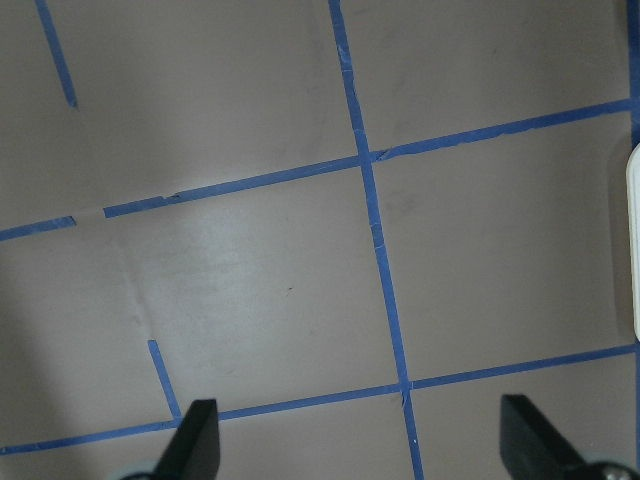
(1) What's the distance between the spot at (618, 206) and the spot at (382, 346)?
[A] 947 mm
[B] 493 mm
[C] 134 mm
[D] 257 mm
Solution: D
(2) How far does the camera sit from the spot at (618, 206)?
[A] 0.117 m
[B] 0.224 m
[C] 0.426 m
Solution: C
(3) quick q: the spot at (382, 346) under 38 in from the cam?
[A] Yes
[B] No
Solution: A
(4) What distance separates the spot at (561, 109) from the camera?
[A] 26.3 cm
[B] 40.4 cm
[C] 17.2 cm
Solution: B
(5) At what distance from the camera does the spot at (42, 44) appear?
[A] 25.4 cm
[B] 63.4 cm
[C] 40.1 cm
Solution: C
